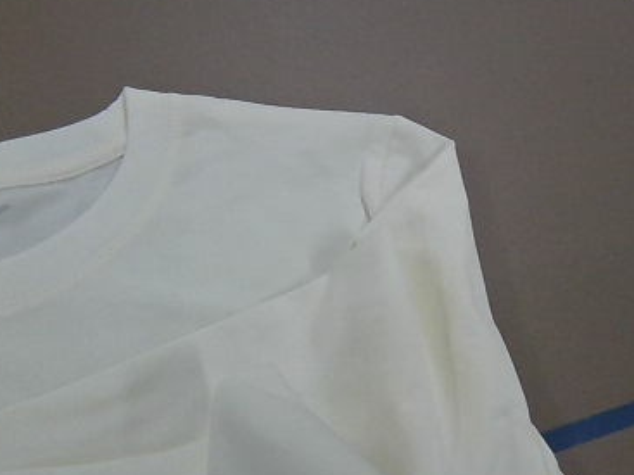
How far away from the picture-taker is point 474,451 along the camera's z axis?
331mm

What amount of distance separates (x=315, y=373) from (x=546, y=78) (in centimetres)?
21.8

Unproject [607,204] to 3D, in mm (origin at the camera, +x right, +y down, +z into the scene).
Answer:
(149, -17, 401)

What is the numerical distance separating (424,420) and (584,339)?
87 mm

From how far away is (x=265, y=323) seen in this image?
356mm

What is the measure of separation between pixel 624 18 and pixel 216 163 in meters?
0.26

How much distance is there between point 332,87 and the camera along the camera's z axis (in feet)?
1.40

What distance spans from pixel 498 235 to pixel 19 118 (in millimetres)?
239

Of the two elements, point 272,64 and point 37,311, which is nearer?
point 37,311

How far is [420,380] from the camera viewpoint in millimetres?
346

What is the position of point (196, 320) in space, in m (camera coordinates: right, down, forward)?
(-0.052, 0.036, 0.355)

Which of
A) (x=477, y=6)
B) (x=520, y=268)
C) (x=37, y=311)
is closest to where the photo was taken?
(x=37, y=311)

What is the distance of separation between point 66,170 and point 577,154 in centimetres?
25.6

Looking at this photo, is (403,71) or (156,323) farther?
(403,71)

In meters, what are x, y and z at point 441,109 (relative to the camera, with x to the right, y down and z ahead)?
(0.066, -0.068, 0.424)

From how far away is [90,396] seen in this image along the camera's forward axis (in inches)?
13.17

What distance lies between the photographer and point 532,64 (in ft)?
1.46

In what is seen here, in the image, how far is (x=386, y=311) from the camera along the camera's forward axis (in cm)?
36.2

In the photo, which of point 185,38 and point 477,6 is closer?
point 185,38

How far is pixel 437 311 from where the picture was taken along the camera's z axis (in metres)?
0.36

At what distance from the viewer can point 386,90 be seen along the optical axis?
16.85 inches

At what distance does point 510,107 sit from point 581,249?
0.09 meters

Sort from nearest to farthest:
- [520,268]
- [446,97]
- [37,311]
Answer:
[37,311], [520,268], [446,97]
